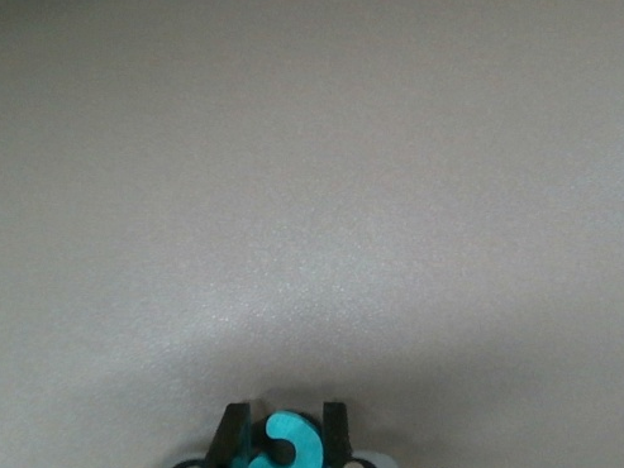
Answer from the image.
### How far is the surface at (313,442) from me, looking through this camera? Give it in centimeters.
Estimated at 15.4 cm.

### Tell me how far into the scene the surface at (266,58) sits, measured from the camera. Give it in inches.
Roughly 7.5 in.

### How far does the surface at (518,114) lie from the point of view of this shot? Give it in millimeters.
Roughly 184 mm from the viewpoint.

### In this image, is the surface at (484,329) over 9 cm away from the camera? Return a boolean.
true

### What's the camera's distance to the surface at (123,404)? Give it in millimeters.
Estimated at 163 mm.

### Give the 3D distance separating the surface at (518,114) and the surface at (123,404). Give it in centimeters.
17.5 cm or so.

